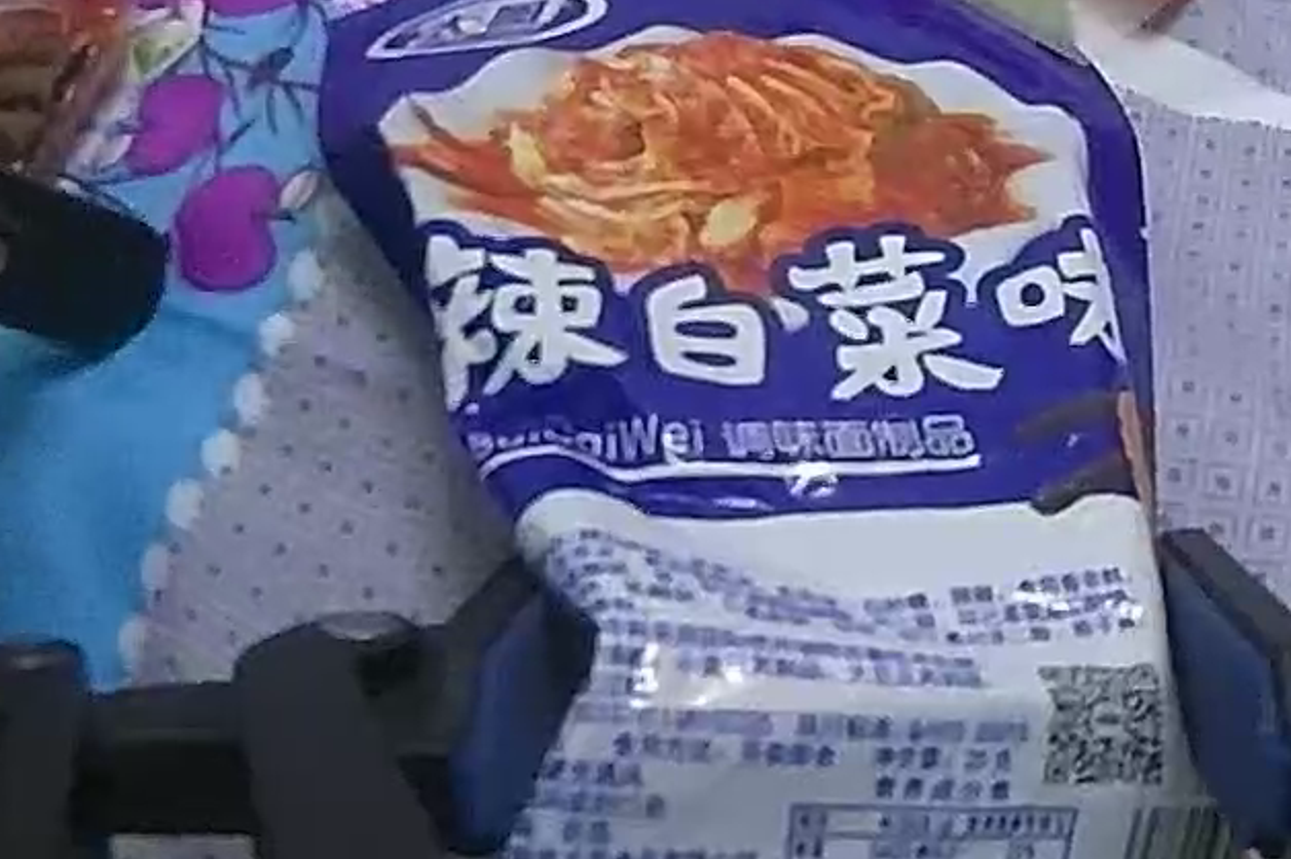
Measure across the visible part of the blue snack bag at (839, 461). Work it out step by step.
True span ≈ 6.1 cm
Edges: (496, 501), (1143, 427)
Span in pixels = √((1143 − 496)² + (501 − 427)²) = 651 px
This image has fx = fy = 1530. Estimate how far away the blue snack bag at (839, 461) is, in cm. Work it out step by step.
Depth = focal length × true span / span in pixels = 1530 × 6.1 / 651 = 14.3 cm
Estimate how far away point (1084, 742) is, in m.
0.120
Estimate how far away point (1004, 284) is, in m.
0.156
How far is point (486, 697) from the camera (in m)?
0.100
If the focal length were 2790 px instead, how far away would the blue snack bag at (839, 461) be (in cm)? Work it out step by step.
Depth = focal length × true span / span in pixels = 2790 × 6.1 / 651 = 26.1 cm
